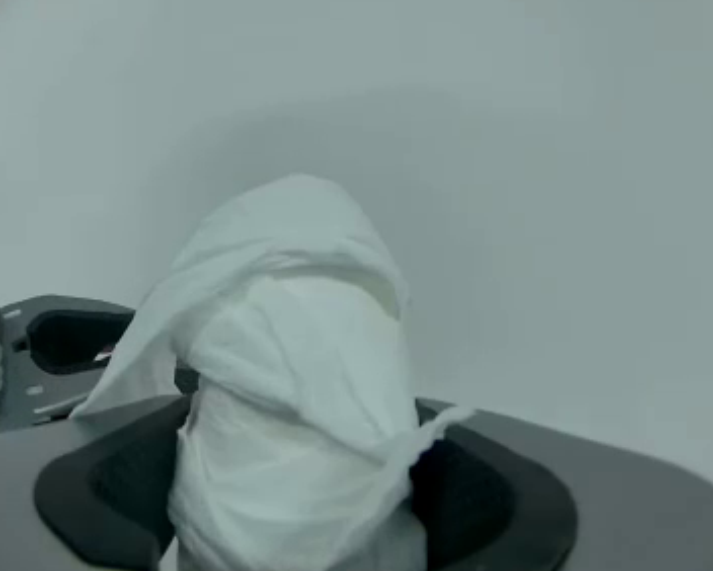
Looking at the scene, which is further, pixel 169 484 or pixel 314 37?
pixel 314 37

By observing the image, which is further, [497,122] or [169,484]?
[497,122]

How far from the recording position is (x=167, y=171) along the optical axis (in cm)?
34.6

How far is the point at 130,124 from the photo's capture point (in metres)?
0.340

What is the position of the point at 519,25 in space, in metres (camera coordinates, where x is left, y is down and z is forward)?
(-0.250, -0.352, 0.329)

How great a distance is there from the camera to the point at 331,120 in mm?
341

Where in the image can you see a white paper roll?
(282, 397)

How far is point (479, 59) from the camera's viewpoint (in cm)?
33.5

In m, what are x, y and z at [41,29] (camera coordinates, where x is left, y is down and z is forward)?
(0.690, -0.568, 0.312)

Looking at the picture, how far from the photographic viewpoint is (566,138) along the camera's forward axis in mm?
342

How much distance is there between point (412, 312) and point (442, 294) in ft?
0.133

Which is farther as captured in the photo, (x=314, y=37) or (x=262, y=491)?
(x=314, y=37)

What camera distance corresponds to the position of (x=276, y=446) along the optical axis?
83 mm

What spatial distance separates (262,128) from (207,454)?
14.50 inches

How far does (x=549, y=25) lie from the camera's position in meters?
0.328

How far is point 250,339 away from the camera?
0.087 meters

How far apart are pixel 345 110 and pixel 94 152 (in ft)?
1.319

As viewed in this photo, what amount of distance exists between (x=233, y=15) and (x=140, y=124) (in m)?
0.223
